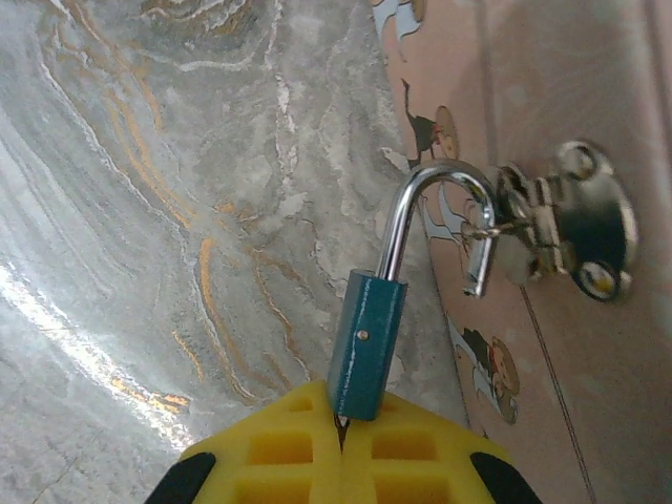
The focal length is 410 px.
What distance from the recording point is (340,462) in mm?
62

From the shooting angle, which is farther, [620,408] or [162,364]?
[162,364]

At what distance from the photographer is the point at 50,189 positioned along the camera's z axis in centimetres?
11.4

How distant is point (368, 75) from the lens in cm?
12.5

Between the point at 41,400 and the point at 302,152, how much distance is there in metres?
0.105

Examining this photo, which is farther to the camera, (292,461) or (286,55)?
(286,55)

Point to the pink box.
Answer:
[589, 106]

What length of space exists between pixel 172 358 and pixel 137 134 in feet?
0.216

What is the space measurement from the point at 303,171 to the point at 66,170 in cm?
6.7

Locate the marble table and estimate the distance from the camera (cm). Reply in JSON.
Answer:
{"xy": [158, 158], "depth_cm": 11.7}

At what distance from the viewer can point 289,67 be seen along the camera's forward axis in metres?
0.121

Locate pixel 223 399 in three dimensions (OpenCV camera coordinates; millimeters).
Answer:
(-35, 45, 125)

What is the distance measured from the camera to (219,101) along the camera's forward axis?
0.119 meters

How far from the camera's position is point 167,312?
0.396 feet

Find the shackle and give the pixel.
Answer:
(436, 193)

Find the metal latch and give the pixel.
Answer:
[573,235]

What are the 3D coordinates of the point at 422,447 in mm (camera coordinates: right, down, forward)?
(15, 34, 71)

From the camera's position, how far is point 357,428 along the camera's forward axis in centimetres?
7.1

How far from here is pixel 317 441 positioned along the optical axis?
0.068 metres

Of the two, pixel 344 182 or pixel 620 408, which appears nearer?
pixel 620 408

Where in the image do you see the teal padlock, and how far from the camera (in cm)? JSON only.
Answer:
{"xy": [365, 347], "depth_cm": 6.7}

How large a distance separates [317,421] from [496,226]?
0.046 metres
